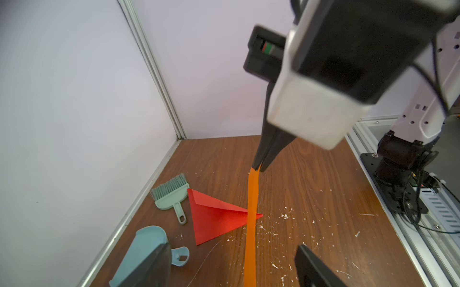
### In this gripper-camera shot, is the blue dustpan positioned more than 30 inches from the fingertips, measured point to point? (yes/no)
no

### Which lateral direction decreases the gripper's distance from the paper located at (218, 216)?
left

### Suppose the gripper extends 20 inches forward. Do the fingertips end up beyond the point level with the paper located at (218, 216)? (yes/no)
yes

